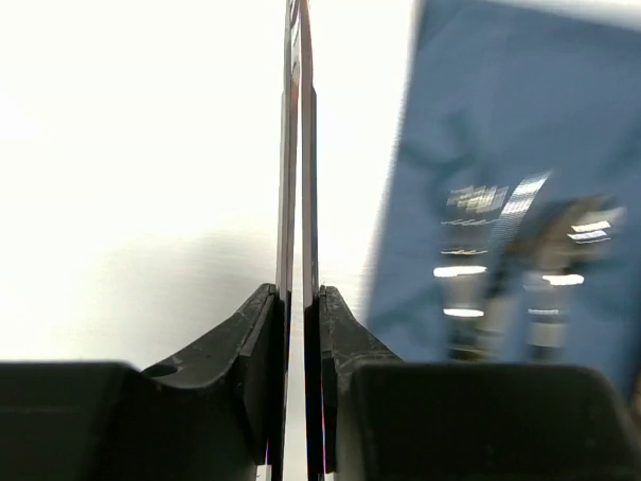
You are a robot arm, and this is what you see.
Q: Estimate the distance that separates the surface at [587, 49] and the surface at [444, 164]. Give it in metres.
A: 0.103 metres
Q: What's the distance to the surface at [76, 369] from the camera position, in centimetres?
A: 3.3 centimetres
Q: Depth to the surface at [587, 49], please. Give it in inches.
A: 9.4 inches
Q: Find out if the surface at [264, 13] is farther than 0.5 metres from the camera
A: no
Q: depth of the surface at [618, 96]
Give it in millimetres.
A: 243 millimetres
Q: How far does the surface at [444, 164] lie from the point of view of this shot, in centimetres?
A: 24.3 centimetres
